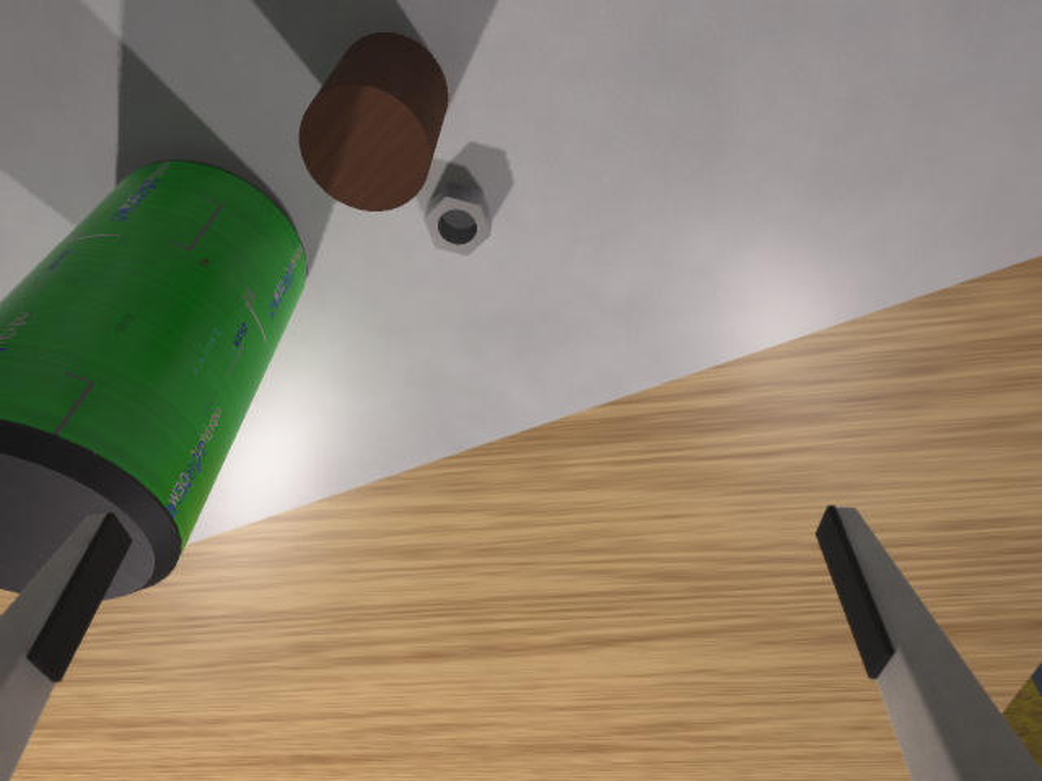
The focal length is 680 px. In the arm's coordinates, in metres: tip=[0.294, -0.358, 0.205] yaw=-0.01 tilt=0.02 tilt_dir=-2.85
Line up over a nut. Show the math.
Nut: pixel (455, 235)
Where the gripper would land: (509, 133)
Gap right in the picture: about -0.020 m
Gap up in the picture: about -0.033 m
Picture right, in the arm's axes = (cos(yaw), sin(yaw)) = (cos(-0.01), sin(-0.01)) = (1.000, -0.010)
Picture up, in the arm's axes = (-sin(yaw), cos(yaw)) = (0.010, 1.000)
Move = gap right * picture right + gap up * picture up = -0.020 * (1.000, -0.010) + (-0.033) * (0.010, 1.000) = (-0.020, -0.033) m
New position = tip + move = (0.294, -0.358) + (-0.020, -0.033) = (0.274, -0.391) m
Distance to move = sqrt((-0.020)^2 + (-0.033)^2) = 0.039 m
Lined up before the move (within 0.02 m)? 0.039 >= 0.02, so no
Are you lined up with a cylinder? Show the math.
Cylinder: pixel (375, 122)
Where the gripper would land: (509, 133)
Gap right in the picture: about -0.030 m
Gap up in the picture: about 0.020 m
Picture right, in the arm's axes = (cos(yaw), sin(yaw)) = (cos(-0.01), sin(-0.01)) = (1.000, -0.010)
Picture up, in the arm's axes = (-sin(yaw), cos(yaw)) = (0.010, 1.000)
Move = gap right * picture right + gap up * picture up = -0.030 * (1.000, -0.010) + 0.020 * (0.010, 1.000) = (-0.030, 0.020) m
New position = tip + move = (0.294, -0.358) + (-0.030, 0.020) = (0.264, -0.338) m
Distance to move = sqrt((-0.030)^2 + 0.020^2) = 0.036 m
Lined up (within 0.02 m)? 0.036 >= 0.02, so no
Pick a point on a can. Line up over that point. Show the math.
Can: pixel (139, 365)
Where the gripper would land: (509, 133)
Gap right in the picture: about -0.082 m
Gap up in the picture: about -0.016 m
Picture right, in the arm's axes = (cos(yaw), sin(yaw)) = (cos(-0.01), sin(-0.01)) = (1.000, -0.010)
Picture up, in the arm's axes = (-sin(yaw), cos(yaw)) = (0.010, 1.000)
Move = gap right * picture right + gap up * picture up = -0.082 * (1.000, -0.010) + (-0.016) * (0.010, 1.000) = (-0.082, -0.015) m
New position = tip + move = (0.294, -0.358) + (-0.082, -0.015) = (0.212, -0.373) m
Distance to move = sqrt((-0.082)^2 + (-0.015)^2) = 0.083 m
Lined up before the move (within 0.02 m)? 0.083 >= 0.02, so no
